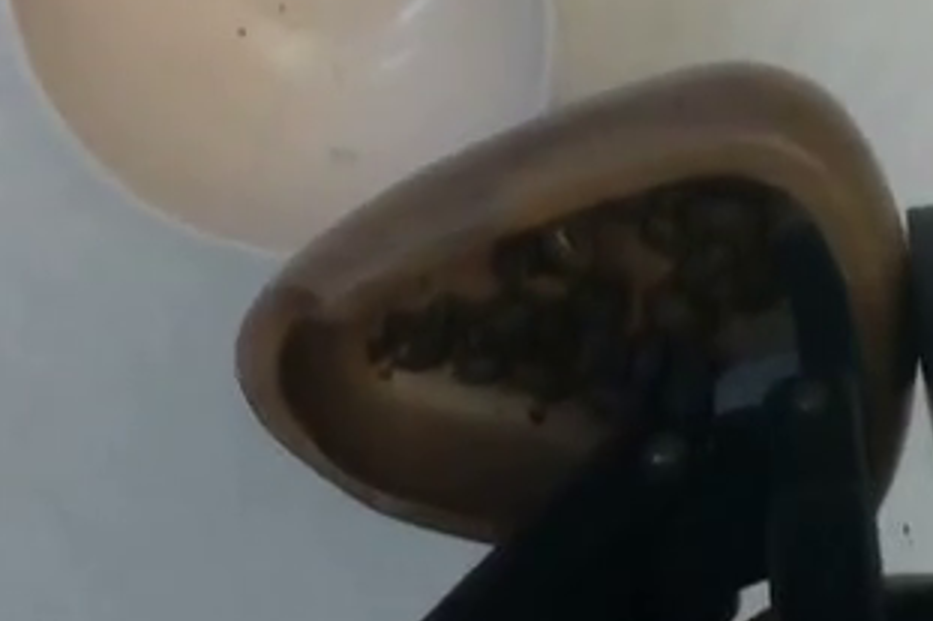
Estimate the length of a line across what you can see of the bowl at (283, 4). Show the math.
Real size ~ 11.6 cm
Opposite edges: (16, 27), (550, 27)
Size in pixels = 550 - 16 = 534 px
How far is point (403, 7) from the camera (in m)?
0.44
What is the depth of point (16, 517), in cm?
54.7
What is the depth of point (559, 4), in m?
0.45
